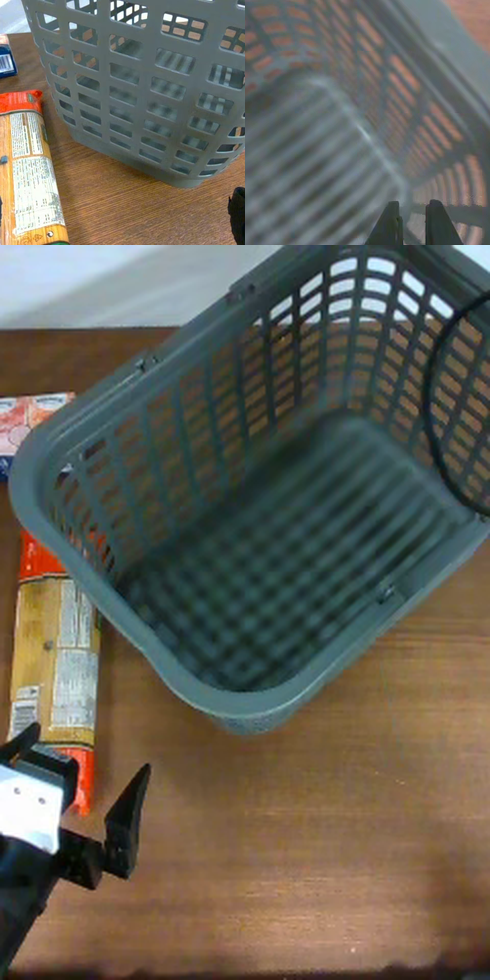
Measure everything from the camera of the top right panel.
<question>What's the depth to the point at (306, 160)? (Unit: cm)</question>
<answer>37.9</answer>
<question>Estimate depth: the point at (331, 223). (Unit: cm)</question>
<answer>36.0</answer>
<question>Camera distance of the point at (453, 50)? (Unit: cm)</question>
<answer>13.0</answer>
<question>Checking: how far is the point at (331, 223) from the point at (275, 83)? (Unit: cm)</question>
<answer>17.6</answer>
